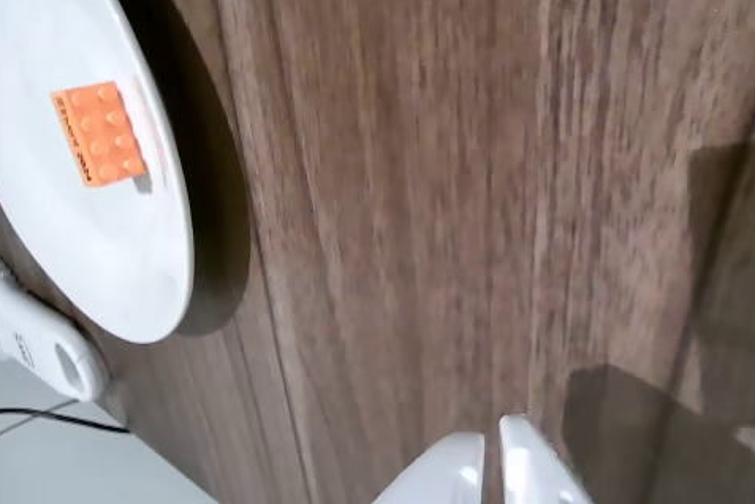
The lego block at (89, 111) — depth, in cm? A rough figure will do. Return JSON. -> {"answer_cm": 19}
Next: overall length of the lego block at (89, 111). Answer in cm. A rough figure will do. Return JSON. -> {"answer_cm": 3}
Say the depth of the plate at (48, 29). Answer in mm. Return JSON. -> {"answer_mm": 221}
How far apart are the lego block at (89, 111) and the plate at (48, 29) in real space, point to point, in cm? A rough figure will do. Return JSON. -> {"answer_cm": 6}
